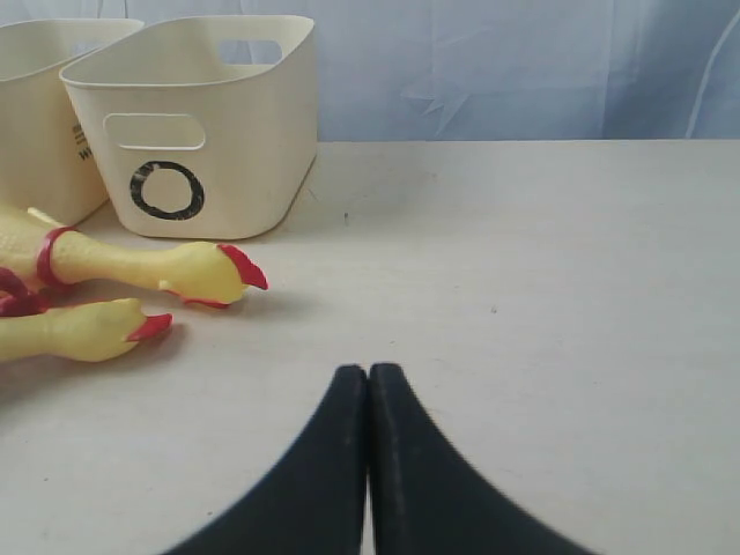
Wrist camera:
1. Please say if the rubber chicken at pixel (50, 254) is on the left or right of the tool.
left
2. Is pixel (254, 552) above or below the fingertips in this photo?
below
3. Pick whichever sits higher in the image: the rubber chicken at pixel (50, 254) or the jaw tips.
the rubber chicken at pixel (50, 254)
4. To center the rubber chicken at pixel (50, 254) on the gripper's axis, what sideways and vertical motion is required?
8.9 inches left / 2.9 inches down
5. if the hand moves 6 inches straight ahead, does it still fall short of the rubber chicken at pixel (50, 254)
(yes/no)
yes
